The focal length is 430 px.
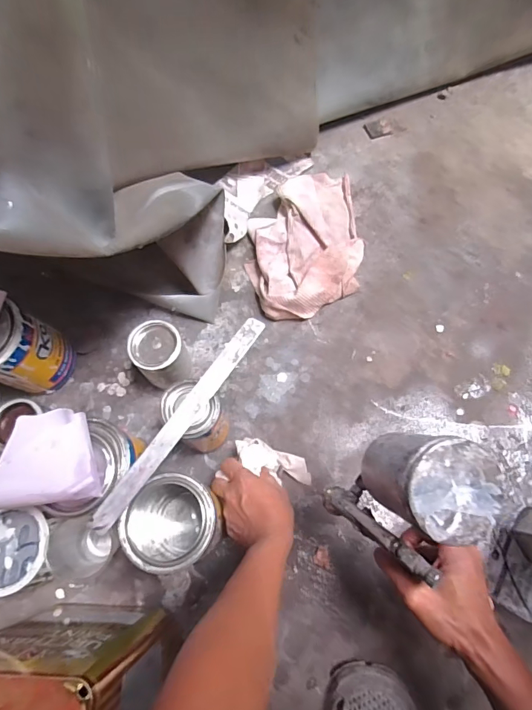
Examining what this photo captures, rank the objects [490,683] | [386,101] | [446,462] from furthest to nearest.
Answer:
1. [386,101]
2. [490,683]
3. [446,462]

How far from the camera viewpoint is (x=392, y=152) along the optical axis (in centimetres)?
83.9

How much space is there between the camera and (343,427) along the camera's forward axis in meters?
0.647

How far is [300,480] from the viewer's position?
2.022 feet

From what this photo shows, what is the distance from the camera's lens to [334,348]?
689mm

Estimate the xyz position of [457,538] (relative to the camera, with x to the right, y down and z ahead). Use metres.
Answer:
(0.144, 0.138, 0.321)

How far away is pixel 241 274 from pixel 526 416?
50.4 cm

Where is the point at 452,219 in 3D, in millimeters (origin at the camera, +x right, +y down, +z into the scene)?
(337, -245, 774)

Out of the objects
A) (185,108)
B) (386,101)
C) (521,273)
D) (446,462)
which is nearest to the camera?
(446,462)

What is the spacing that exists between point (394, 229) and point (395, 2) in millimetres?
358

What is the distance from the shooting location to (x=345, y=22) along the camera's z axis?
67.7 cm

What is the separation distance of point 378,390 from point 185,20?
588mm

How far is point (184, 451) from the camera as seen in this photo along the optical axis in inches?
25.49

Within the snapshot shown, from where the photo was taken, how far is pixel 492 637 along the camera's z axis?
1.246 feet

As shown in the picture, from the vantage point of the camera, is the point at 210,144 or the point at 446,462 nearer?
the point at 446,462

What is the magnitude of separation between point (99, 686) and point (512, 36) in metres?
1.176

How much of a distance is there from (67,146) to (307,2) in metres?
0.446

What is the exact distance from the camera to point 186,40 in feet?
1.959

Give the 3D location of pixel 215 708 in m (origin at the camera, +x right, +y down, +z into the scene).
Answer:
(-0.032, 0.225, 0.273)

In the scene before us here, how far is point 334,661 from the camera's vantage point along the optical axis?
21.48 inches

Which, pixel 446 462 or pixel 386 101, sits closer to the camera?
pixel 446 462

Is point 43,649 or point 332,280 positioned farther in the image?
point 332,280

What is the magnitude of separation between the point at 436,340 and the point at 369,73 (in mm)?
507
